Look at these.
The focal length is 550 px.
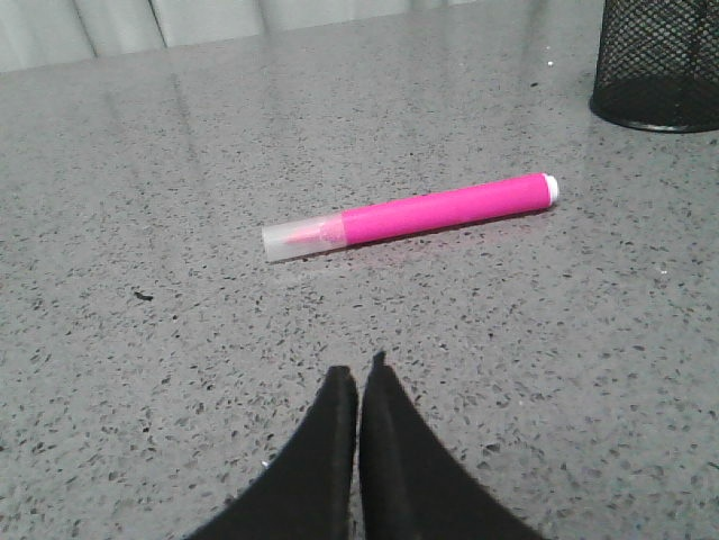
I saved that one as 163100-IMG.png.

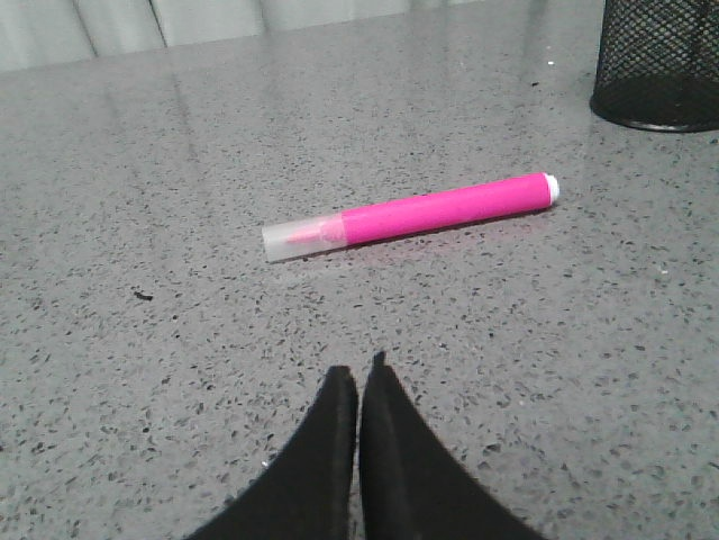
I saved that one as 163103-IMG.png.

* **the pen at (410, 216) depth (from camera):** 9.2 inches
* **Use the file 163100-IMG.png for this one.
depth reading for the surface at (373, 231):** 9.2 inches
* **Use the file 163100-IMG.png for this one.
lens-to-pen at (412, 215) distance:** 9.2 inches
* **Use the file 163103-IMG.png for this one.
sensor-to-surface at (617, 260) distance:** 8.2 inches
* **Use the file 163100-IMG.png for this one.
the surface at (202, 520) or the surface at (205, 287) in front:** the surface at (202, 520)
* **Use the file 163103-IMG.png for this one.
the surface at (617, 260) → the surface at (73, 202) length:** 10.8 inches
